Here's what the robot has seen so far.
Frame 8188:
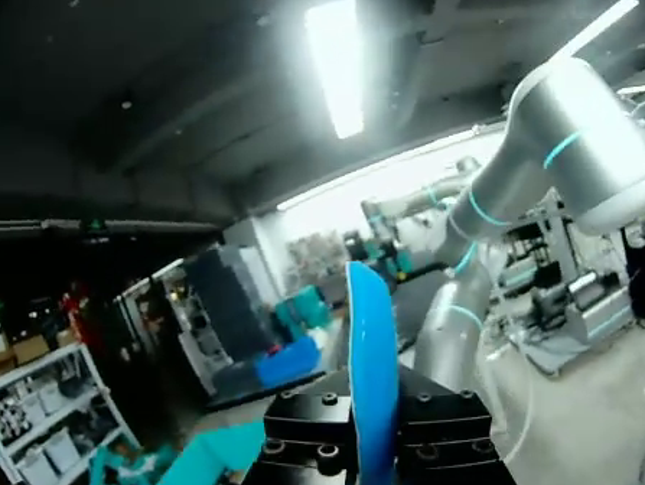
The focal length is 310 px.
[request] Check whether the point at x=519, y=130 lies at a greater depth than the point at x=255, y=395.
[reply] Nope
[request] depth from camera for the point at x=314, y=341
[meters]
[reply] 1.56 metres
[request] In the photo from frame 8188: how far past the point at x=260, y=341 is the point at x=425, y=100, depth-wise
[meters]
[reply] 2.59 metres
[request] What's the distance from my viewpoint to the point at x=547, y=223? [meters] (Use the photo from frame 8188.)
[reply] 1.63 metres
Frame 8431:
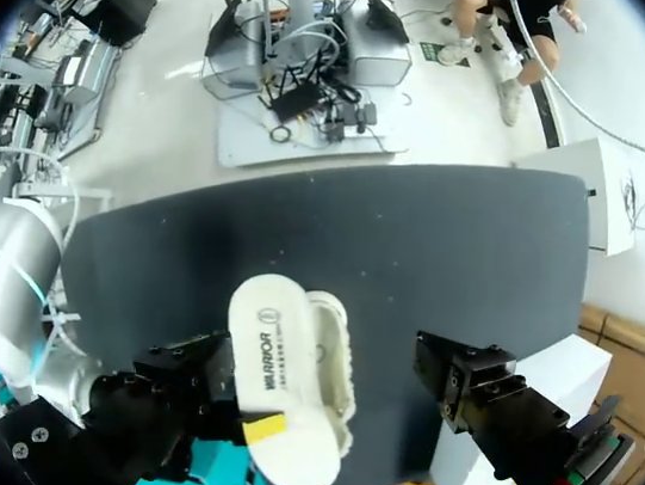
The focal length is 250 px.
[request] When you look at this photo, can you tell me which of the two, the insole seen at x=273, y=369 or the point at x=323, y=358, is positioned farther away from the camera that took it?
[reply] The point at x=323, y=358
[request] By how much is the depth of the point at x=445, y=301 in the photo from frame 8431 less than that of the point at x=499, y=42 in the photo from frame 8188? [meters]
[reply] 2.62 metres
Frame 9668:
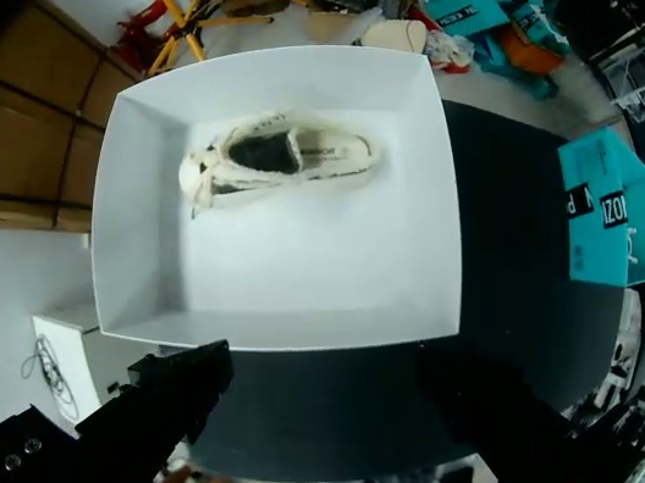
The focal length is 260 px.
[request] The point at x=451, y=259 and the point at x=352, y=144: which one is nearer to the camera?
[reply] The point at x=451, y=259
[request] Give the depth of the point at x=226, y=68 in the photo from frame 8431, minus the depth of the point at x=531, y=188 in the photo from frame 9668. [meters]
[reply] 0.35 metres
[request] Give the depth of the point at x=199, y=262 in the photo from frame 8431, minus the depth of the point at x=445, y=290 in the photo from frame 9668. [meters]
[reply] 0.09 metres
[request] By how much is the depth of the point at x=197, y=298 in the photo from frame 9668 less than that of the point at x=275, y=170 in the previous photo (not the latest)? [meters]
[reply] 0.69 metres
